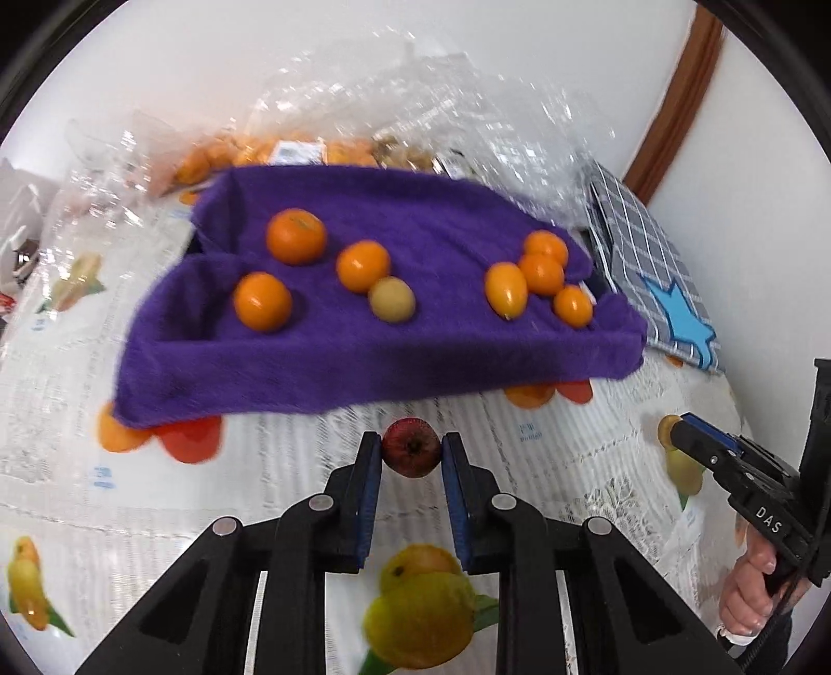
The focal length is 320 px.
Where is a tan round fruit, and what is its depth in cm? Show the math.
Position in the image: (390, 296)
Edges: (386, 277), (398, 322)
Apparent span = sqrt((398 - 386)^2 + (322 - 277)^2) = 47 px
True span ≈ 2.8 cm
Depth = focal length * true span / apparent span = 320 * 2.8 / 47 = 19.1 cm
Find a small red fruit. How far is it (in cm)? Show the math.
Position in the image: (411, 446)
Edges: (389, 426), (432, 469)
Apparent span = sqrt((432 - 389)^2 + (469 - 426)^2) = 61 px
True span ≈ 2.2 cm
Depth = focal length * true span / apparent span = 320 * 2.2 / 61 = 11.5 cm
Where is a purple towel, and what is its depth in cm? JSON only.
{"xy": [191, 362], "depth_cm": 11.9}
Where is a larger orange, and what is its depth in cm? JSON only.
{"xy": [295, 235], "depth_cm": 18.6}
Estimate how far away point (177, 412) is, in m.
0.128
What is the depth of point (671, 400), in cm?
23.4
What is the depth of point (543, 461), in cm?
17.1
